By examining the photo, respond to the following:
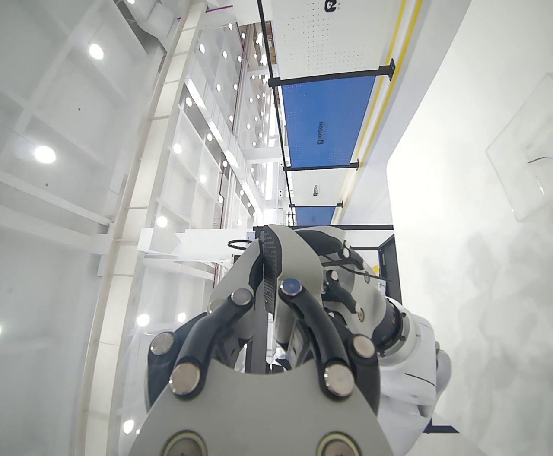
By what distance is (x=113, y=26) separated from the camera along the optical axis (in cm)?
277.5

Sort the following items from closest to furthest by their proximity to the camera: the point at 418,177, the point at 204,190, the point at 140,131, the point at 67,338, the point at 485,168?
1. the point at 485,168
2. the point at 418,177
3. the point at 67,338
4. the point at 140,131
5. the point at 204,190

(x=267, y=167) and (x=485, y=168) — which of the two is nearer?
(x=485, y=168)

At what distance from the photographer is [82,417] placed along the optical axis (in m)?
2.036

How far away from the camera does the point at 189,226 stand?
3.850 m

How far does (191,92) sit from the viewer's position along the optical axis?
151.32 inches

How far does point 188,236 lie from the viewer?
2.758 m

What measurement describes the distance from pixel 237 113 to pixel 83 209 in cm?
385.0

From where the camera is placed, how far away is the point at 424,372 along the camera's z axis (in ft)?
0.740

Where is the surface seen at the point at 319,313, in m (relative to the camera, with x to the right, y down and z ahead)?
(0.016, 0.031, 0.072)

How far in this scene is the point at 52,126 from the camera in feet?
6.852

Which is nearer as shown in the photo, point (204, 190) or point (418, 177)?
point (418, 177)

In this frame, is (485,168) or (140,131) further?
(140,131)

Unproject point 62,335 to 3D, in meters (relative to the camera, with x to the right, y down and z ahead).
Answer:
(-2.306, 1.224, 2.127)

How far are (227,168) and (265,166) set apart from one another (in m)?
1.177

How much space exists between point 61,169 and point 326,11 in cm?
295.7

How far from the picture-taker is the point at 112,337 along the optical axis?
231.1 cm

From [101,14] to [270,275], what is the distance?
4.535m

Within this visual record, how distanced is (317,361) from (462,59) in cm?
47.4

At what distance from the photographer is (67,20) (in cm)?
206.6

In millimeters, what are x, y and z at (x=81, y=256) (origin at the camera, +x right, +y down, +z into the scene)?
(-2254, 385, 2372)

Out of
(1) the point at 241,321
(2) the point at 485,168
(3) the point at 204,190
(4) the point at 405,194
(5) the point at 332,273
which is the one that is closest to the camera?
(1) the point at 241,321

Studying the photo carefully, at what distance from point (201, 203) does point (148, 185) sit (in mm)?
1439
